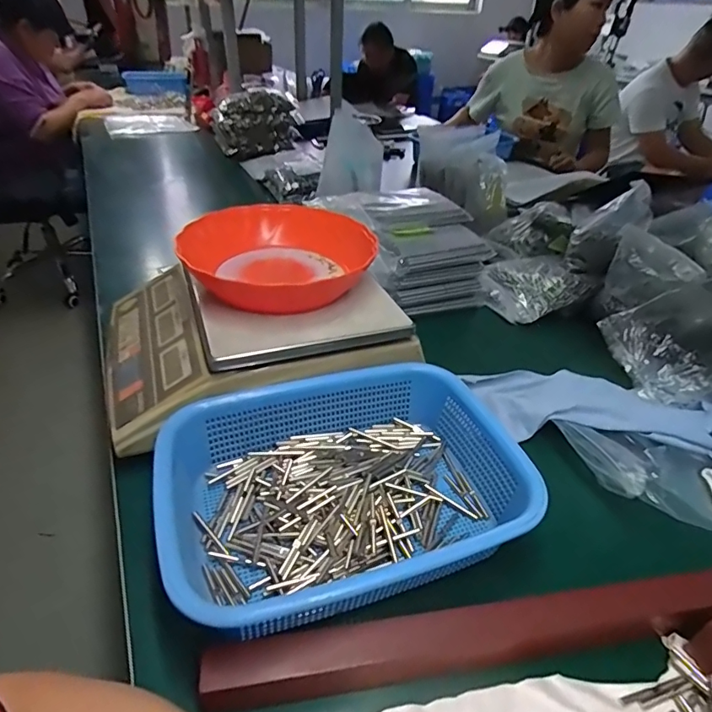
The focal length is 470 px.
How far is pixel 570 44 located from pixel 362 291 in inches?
47.26

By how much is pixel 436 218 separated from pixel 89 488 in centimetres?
163.5

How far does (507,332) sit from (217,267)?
434 millimetres

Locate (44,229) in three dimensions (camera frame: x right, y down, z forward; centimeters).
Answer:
(-134.6, -54.8, 204.1)

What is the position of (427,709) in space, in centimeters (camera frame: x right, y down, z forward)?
(4.6, 22.8, 30.5)

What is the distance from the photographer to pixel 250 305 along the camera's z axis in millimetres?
460

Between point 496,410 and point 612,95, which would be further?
point 612,95

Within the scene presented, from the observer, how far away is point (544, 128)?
1.384 metres

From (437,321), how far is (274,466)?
383mm

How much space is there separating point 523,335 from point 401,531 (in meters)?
0.423

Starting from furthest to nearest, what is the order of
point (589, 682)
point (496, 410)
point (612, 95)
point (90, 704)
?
point (612, 95), point (496, 410), point (589, 682), point (90, 704)

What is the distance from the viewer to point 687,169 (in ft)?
7.405

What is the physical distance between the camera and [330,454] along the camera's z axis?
17.78 inches

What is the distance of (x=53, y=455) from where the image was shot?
5.543 feet

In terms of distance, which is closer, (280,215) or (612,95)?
(280,215)

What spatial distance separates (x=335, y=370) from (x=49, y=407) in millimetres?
1711

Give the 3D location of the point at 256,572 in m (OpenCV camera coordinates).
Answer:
(-0.077, 0.169, 0.369)

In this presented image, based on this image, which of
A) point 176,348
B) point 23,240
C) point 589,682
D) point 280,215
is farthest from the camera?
point 23,240

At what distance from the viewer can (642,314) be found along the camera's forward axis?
61.2 cm

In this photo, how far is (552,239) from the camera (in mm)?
824

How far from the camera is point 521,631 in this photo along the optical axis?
1.061 feet

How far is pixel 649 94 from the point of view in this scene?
208.3 centimetres

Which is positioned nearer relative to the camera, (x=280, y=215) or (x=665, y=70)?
(x=280, y=215)
